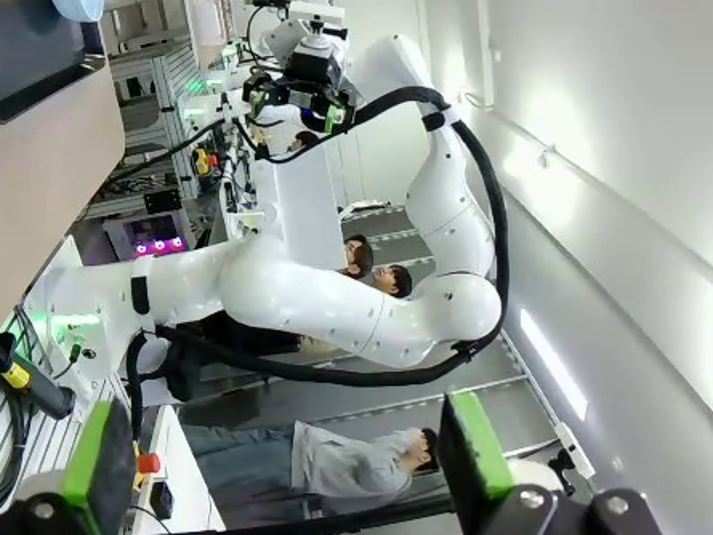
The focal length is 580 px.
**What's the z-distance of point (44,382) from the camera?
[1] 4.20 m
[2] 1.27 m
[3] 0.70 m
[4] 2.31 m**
[3]

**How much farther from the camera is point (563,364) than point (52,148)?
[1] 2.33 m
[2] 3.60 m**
[2]

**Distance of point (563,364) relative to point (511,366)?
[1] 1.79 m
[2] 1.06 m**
[2]

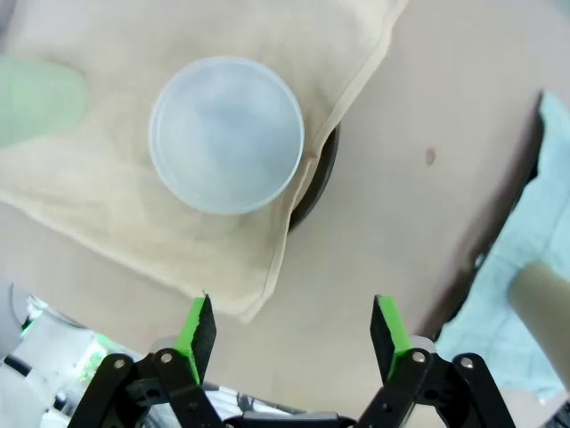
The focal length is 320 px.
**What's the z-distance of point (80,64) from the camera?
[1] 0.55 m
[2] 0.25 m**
[2]

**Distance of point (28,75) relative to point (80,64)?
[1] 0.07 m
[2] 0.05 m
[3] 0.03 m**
[1]

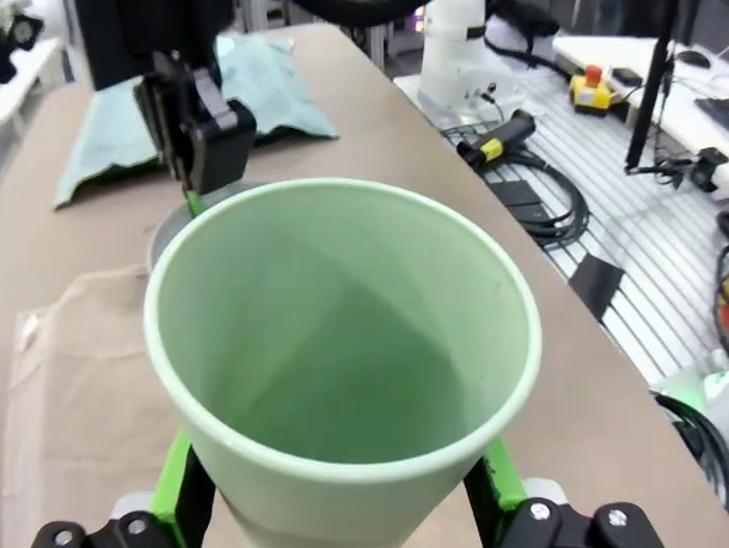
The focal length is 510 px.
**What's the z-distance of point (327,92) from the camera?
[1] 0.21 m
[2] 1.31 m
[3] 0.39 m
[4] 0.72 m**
[4]

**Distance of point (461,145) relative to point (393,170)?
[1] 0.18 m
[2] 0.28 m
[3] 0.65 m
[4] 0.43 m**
[2]

